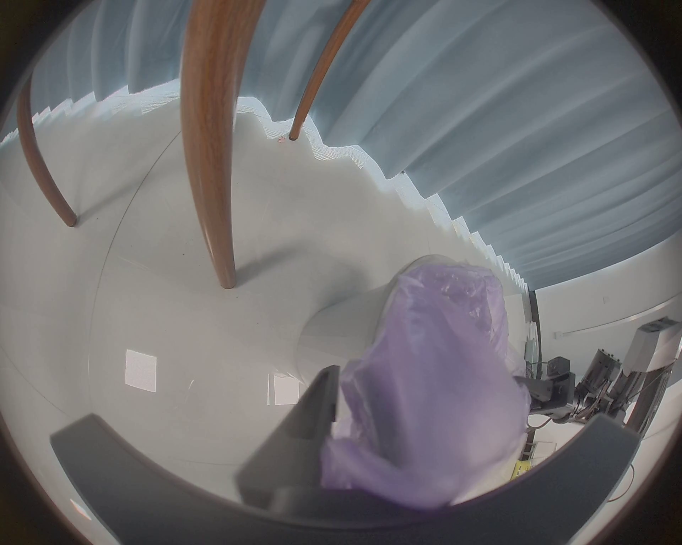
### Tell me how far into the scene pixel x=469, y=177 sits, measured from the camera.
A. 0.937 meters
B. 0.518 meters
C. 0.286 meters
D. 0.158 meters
B

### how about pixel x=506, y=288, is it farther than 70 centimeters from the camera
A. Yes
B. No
A

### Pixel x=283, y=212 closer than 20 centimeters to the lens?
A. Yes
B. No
B

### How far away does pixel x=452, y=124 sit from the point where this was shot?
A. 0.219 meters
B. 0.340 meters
B

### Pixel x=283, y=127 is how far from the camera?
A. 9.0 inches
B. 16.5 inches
B

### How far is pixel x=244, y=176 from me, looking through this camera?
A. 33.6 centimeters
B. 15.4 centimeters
A

